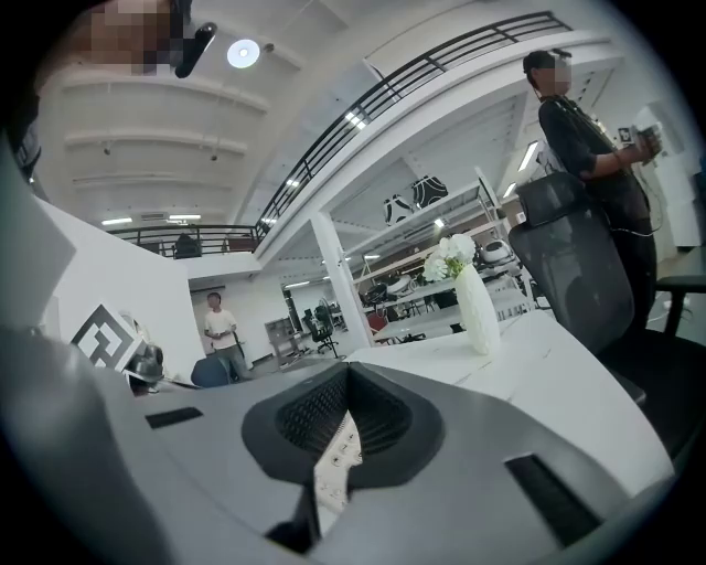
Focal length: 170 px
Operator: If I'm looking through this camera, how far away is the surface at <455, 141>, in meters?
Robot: 1.750
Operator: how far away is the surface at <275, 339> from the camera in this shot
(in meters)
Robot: 4.481
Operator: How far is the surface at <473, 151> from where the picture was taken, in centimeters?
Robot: 197.9
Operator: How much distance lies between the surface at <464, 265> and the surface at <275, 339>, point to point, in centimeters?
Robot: 518.8
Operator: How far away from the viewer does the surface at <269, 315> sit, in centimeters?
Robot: 461.6
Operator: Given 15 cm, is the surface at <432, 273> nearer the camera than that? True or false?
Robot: False.
